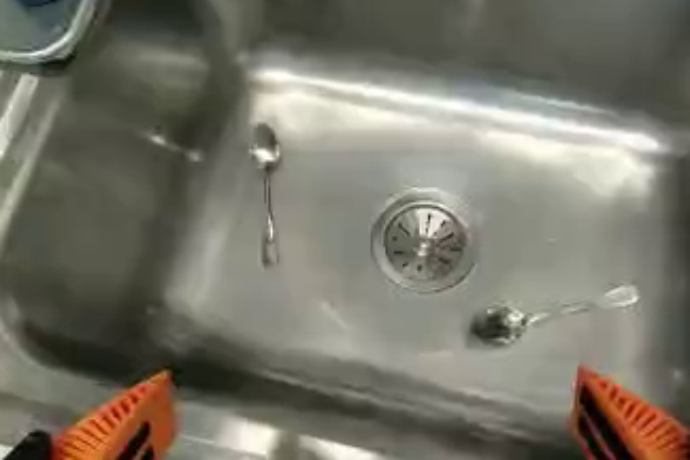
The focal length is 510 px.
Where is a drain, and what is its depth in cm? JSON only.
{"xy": [422, 241], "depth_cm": 55.2}
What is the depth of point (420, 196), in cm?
56.3
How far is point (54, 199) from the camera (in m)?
0.365
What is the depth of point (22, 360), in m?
0.302
